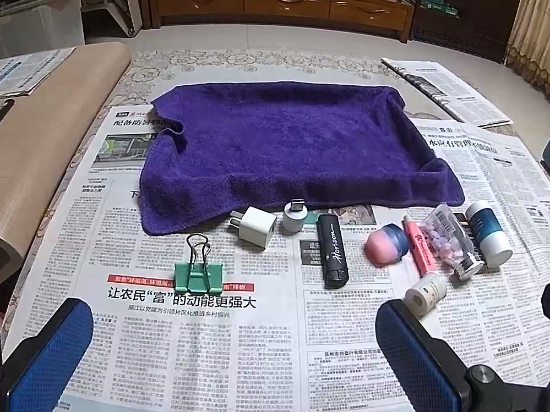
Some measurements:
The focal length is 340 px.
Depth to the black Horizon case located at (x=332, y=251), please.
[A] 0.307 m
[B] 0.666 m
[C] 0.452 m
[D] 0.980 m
[A]
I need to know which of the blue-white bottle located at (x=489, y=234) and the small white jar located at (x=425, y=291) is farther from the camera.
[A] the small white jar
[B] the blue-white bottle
[B]
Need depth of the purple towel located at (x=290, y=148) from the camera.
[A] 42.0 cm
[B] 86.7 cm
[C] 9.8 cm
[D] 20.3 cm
[A]
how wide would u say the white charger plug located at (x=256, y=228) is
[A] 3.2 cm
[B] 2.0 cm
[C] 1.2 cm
[A]
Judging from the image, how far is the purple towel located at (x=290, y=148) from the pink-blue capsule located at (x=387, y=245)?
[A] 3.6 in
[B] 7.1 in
[B]
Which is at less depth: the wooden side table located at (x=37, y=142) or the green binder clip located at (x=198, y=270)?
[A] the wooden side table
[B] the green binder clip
[B]
